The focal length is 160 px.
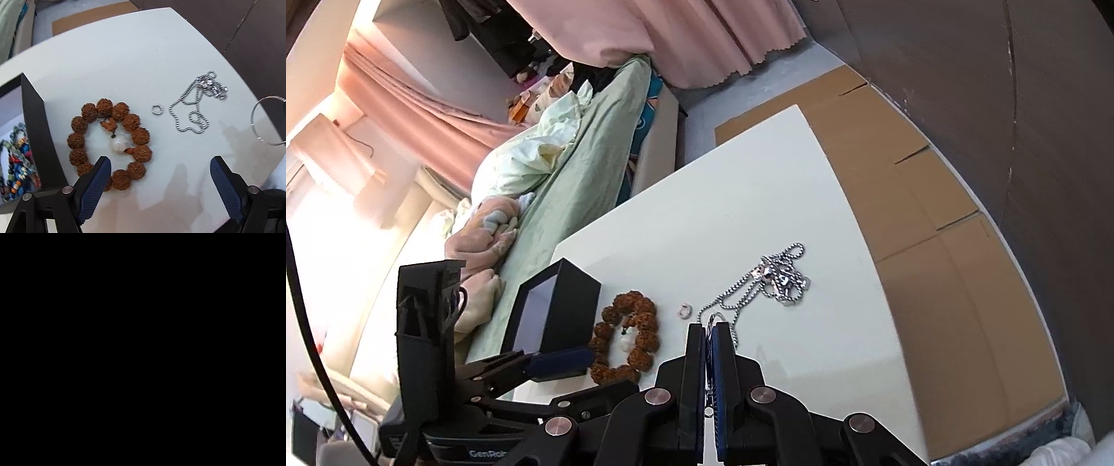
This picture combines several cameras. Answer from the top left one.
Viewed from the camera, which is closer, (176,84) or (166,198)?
(166,198)

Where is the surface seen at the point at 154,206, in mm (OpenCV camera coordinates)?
(9, 88, 134)

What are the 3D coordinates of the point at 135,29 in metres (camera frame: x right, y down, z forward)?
(-0.017, -0.150, 0.238)

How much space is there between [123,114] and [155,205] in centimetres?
9.9

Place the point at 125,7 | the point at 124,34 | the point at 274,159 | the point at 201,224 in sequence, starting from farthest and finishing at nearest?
1. the point at 125,7
2. the point at 124,34
3. the point at 274,159
4. the point at 201,224

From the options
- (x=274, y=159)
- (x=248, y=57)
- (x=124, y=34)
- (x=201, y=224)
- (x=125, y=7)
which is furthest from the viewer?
(x=125, y=7)

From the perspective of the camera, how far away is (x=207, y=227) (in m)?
0.122

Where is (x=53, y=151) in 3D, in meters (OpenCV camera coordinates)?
(-0.095, 0.036, 0.142)

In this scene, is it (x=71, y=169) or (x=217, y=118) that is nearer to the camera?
(x=71, y=169)

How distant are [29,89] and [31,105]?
0.073 ft

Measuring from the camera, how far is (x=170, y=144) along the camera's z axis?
16.3 cm

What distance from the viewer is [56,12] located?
0.991 meters

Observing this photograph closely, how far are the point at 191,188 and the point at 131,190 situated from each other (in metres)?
0.061

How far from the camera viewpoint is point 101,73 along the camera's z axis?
0.640 feet

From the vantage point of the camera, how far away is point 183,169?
0.152 meters

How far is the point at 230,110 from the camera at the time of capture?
18.5 centimetres

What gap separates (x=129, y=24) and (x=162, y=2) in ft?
2.447

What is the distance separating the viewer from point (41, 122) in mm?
140

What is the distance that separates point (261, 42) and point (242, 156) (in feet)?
1.585

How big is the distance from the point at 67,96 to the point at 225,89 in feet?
0.698

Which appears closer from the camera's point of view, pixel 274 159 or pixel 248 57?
pixel 274 159

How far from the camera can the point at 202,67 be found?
0.212m

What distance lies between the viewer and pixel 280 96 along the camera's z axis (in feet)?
1.300
